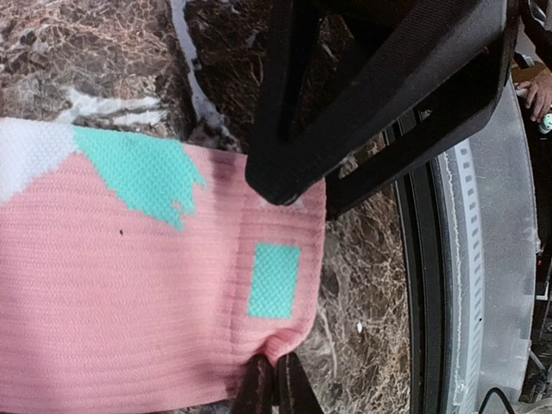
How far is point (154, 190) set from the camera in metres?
0.079

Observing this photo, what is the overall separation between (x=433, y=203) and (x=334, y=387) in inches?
4.89

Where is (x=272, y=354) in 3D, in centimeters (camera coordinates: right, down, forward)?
(0.1, 4.6, 8.5)

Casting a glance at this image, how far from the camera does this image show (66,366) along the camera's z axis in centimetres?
5.9

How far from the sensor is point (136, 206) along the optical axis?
7.6cm

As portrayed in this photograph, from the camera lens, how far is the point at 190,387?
81mm

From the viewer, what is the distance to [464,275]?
7.32 inches

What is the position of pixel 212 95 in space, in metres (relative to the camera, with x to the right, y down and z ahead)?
(-0.019, -0.039, 0.096)

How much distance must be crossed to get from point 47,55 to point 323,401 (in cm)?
17.2

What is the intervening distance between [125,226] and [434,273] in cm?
17.5

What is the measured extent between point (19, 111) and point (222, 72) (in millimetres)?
71

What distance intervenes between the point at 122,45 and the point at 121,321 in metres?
0.086

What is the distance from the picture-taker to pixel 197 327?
0.276ft

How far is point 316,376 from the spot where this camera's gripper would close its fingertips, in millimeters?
32

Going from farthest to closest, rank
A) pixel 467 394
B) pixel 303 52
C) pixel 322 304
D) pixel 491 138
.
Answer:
1. pixel 491 138
2. pixel 467 394
3. pixel 322 304
4. pixel 303 52

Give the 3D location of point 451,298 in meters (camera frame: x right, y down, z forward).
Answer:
(0.130, 0.065, 0.176)

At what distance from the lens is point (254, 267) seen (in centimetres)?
9.0

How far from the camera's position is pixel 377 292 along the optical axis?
5.28 inches

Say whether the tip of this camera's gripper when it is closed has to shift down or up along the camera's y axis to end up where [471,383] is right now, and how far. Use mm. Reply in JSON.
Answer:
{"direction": "down", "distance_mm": 118}

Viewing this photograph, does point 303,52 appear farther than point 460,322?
No

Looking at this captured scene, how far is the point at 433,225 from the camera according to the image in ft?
0.547

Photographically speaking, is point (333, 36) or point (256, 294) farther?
point (333, 36)

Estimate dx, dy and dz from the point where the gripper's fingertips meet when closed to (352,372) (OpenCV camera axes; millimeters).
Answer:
(38, 25, 31)

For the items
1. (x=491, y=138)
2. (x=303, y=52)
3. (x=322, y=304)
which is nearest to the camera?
(x=303, y=52)

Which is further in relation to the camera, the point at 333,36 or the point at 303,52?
the point at 333,36

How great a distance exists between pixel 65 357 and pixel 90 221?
3.9cm

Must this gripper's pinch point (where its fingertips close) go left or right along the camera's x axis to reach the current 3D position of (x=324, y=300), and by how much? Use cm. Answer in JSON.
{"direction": "right", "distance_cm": 2.0}
